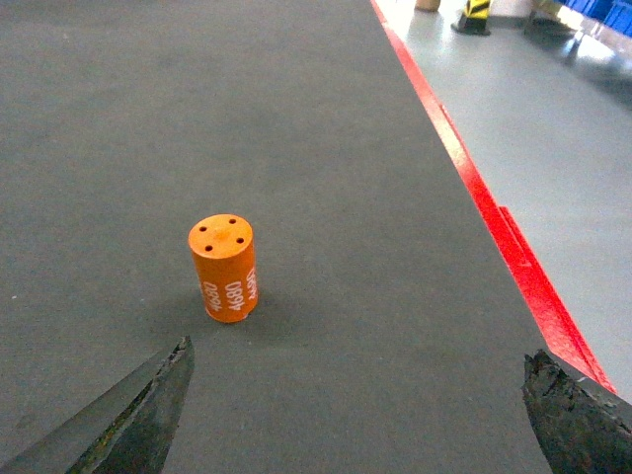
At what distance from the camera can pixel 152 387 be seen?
0.261 ft

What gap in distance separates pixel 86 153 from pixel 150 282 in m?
0.248

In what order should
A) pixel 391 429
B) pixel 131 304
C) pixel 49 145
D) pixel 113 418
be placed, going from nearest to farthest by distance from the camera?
pixel 113 418
pixel 391 429
pixel 131 304
pixel 49 145

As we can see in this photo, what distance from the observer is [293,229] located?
40.9cm

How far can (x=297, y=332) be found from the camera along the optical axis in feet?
1.048

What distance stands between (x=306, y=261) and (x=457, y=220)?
18.2 cm

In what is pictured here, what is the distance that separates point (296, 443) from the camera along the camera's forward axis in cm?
26.0

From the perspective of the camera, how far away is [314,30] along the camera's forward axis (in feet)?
2.918

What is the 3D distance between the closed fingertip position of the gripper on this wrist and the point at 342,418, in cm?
19.7

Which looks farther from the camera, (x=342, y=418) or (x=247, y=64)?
(x=247, y=64)

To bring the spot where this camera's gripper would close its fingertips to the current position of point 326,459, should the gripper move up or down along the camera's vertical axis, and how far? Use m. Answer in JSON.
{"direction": "down", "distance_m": 0.115}

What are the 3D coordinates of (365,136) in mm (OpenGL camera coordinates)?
(63, 157, -564)

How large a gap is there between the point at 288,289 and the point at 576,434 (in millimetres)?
281

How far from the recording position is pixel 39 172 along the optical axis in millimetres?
453

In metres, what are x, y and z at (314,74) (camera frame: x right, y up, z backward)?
(-0.013, 0.312, -0.714)

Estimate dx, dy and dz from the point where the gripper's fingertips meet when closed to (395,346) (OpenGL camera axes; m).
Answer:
(0.050, -0.057, -0.215)

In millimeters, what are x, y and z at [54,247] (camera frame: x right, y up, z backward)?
(-252, -1, -370)

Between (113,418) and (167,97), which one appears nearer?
(113,418)

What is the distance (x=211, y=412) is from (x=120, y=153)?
36.5cm

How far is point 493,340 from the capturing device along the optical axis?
1.072 feet

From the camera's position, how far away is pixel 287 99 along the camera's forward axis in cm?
63.5

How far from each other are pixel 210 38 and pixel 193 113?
0.331 m

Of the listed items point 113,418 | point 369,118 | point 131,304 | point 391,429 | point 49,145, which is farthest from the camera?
point 369,118

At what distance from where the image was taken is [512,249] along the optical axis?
406mm

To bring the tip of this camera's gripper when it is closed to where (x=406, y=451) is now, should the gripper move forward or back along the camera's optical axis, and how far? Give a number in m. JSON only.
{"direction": "forward", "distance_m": 0.159}

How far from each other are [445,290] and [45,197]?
1.393 feet

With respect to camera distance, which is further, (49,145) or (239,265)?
(49,145)
